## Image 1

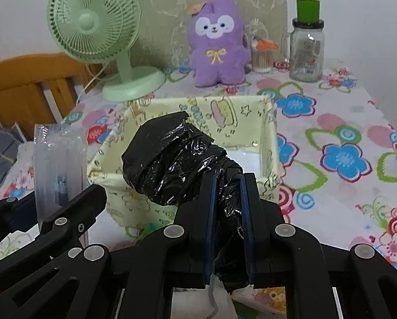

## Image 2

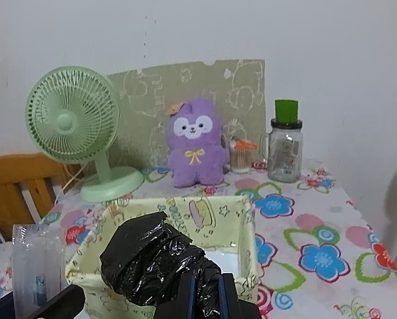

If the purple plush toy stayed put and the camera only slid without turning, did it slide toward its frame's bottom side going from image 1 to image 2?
no
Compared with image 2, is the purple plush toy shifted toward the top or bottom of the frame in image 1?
top
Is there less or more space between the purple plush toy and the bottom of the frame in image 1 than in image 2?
more
